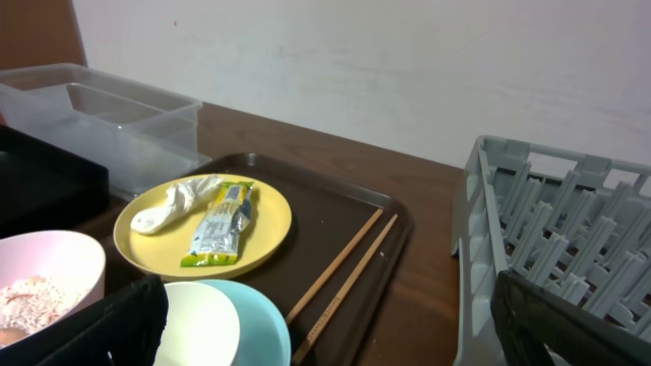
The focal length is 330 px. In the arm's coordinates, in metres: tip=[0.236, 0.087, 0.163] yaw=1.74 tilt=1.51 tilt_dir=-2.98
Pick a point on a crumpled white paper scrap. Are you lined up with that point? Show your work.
Crumpled white paper scrap: at (174, 201)
Spot straight below the gripper: below the image
Gap right in the image ~ -0.157 m
Gap up in the image ~ 0.243 m
Image right, in the arm's axes = (cos(yaw), sin(yaw)) = (cos(1.74), sin(1.74)) = (-0.168, 0.986)
Image up, in the arm's axes = (-sin(yaw), cos(yaw)) = (-0.986, -0.168)
Move = gap right * image right + gap up * image up = -0.157 * (-0.168, 0.986) + 0.243 * (-0.986, -0.168) = (-0.213, -0.196) m
New position = tip + move = (0.236, 0.087) + (-0.213, -0.196) = (0.023, -0.109) m
Length of the move = sqrt((-0.213)**2 + (-0.196)**2) = 0.289 m
Lined up (within 0.02 m)? 0.289 >= 0.02, so no
